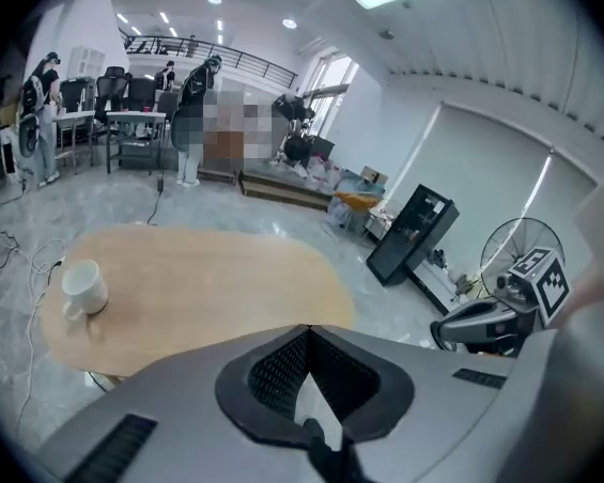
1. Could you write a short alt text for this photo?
A wide-angle gripper view of a wooden table with a white mug, in a bright room with people and desks in the background.
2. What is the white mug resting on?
A light wooden table
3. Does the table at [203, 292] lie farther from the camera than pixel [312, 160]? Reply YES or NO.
NO
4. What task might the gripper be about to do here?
Possibly picking up the white mug
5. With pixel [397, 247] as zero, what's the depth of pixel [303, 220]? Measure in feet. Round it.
2 feet
